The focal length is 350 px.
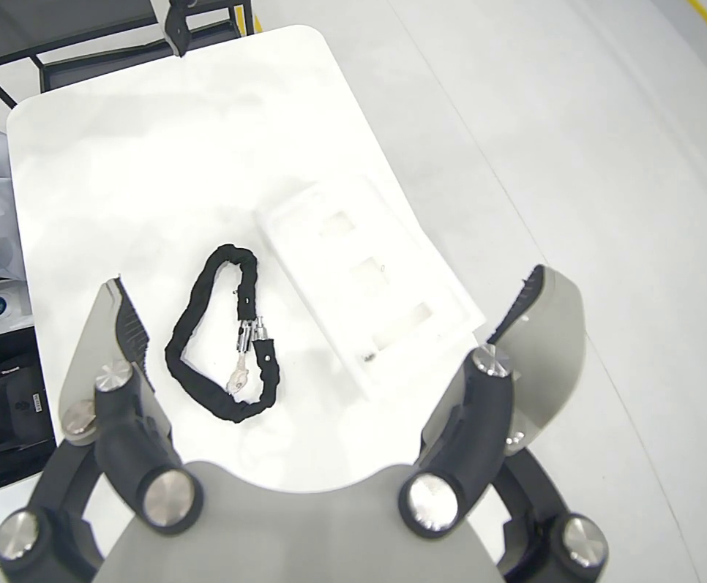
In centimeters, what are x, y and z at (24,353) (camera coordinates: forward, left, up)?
(71.4, 75.1, -14.8)

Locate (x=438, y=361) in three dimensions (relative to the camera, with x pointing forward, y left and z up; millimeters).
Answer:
(534, -120, -102)

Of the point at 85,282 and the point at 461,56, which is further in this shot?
the point at 461,56

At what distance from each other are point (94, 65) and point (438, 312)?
4.567ft

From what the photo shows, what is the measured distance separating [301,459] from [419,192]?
41.34 inches

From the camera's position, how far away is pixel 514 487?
0.091 meters

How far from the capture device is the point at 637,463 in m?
1.171

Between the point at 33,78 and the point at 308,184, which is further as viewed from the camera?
the point at 33,78

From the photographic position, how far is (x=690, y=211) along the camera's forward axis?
4.758 feet

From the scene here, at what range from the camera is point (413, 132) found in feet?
4.419

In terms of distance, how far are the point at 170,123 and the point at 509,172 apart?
4.070 feet

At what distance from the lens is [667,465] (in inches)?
46.59

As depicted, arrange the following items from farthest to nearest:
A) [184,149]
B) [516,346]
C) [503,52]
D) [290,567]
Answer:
[503,52]
[184,149]
[516,346]
[290,567]

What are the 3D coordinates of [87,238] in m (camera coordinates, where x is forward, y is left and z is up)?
(0.484, 0.408, 0.078)

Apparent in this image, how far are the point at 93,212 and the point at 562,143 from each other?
1650 millimetres

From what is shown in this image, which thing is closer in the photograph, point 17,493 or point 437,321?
point 437,321

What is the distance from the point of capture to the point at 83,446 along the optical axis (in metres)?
0.077

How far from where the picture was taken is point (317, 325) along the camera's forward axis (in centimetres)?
51.6

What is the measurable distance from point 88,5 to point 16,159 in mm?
661

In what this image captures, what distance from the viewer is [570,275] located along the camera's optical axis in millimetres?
1296

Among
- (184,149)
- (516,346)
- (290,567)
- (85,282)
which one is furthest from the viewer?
(184,149)

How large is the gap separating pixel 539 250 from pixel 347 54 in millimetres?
1099

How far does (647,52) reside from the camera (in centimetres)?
165.3
